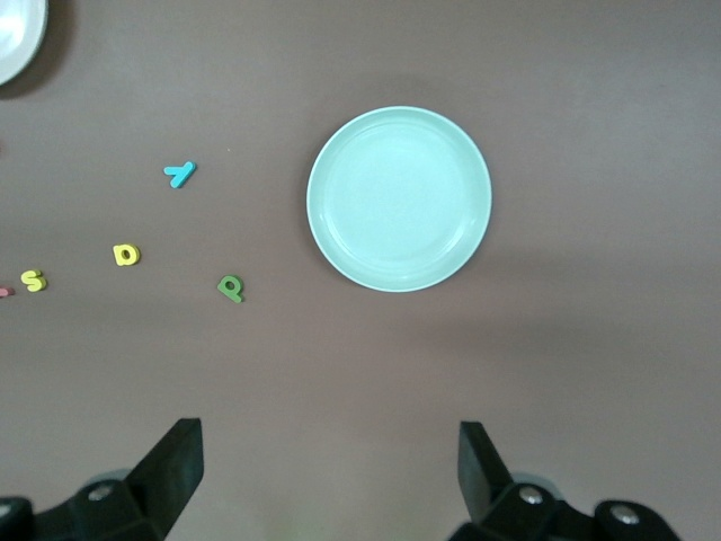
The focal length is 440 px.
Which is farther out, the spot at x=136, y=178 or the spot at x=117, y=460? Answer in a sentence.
The spot at x=117, y=460 is the more distant one.
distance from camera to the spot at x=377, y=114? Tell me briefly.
Looks like 450 millimetres.
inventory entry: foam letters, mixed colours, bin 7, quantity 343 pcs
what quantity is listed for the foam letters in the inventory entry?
the entry lists 343 pcs.
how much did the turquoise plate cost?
can't tell from the photo
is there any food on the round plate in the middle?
no, it's empty
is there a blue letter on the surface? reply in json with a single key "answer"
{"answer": "yes"}
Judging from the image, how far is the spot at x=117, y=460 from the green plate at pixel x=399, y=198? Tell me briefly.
Approximately 510 millimetres.
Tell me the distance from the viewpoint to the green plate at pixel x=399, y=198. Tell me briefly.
Approximately 489 millimetres.
